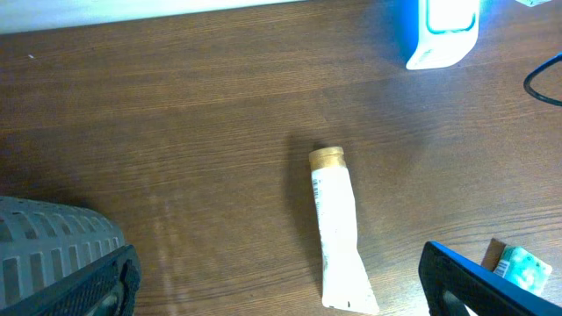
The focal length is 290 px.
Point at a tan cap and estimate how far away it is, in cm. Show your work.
Location: (327, 157)
Opposite edges: (309, 160), (342, 156)
Apparent size = √((342 - 309)² + (160 - 156)²) = 33 px
Actual size ≈ 4.5 cm
Depth = focal length × actual size / apparent size = 290 × 4.5 / 33 = 39.5 cm
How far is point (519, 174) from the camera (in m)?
0.441
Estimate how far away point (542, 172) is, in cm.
44.4
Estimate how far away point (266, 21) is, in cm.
45.0
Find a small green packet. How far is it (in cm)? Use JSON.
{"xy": [522, 268], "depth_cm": 40.3}
